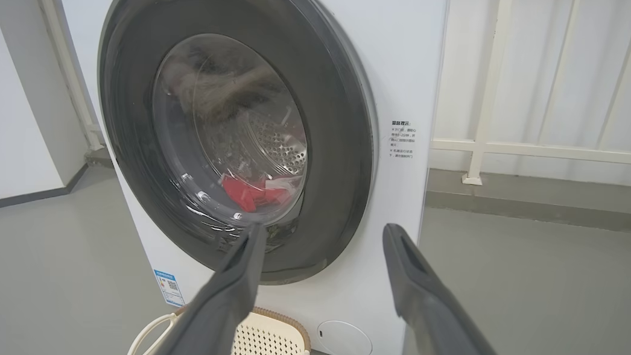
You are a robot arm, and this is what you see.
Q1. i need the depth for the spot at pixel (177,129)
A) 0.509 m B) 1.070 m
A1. A

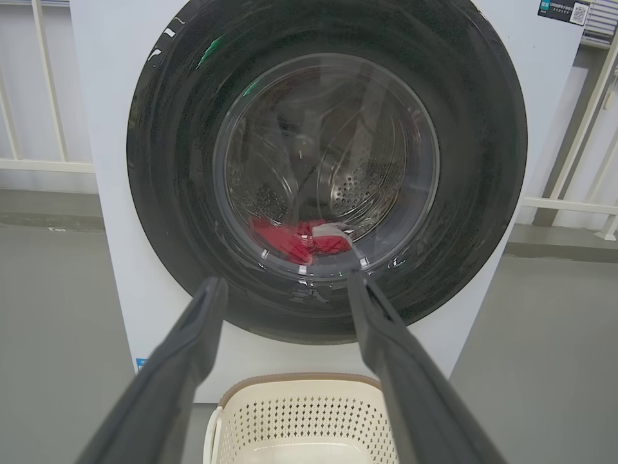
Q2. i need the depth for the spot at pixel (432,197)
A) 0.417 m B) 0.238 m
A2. A

